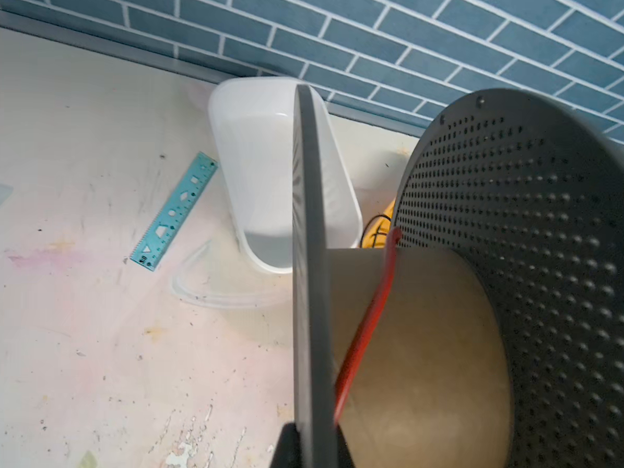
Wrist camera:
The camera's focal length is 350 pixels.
From the viewpoint of this photo, the teal ruler seen at x=177, y=211 is 445 mm away.
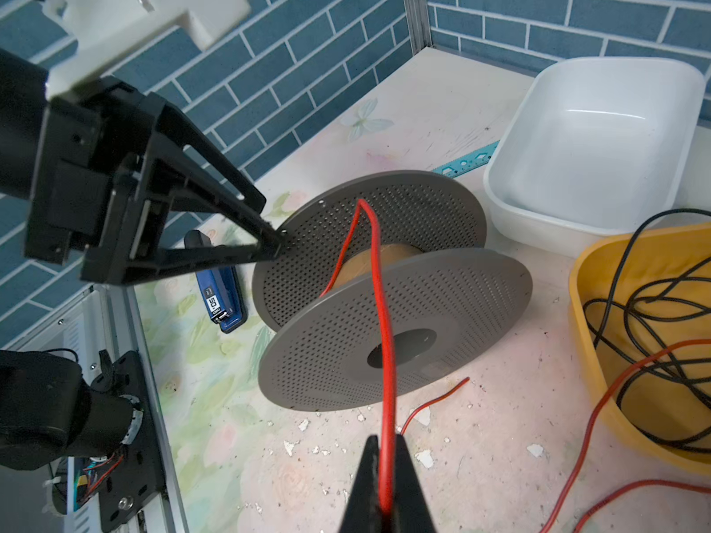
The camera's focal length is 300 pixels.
From the viewpoint of this photo, the point at x=349, y=204 is 198 mm away.
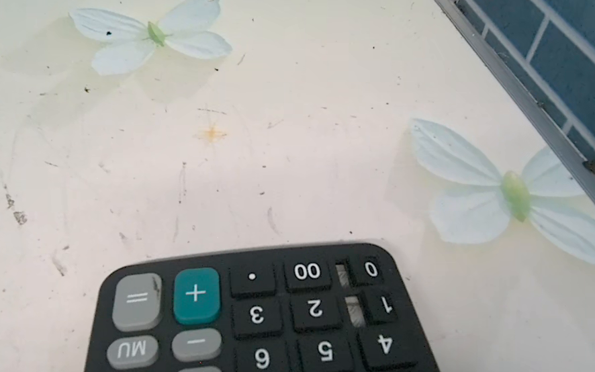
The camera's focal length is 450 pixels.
From the viewpoint of this photo, the point at x=241, y=309 is 162 mm away.
